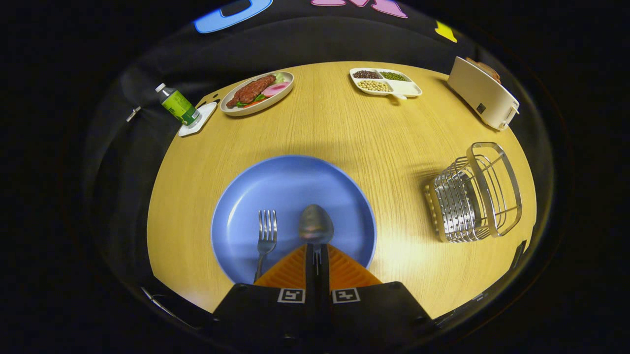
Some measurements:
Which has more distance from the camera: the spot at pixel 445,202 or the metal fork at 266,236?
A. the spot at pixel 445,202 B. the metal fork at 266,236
B
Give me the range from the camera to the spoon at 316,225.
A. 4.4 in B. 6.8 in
B
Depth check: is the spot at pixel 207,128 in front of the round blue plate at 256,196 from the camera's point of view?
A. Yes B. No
B
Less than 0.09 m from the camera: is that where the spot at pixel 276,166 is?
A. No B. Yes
A
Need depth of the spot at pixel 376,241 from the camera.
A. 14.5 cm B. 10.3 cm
A
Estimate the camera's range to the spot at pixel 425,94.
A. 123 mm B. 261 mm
B
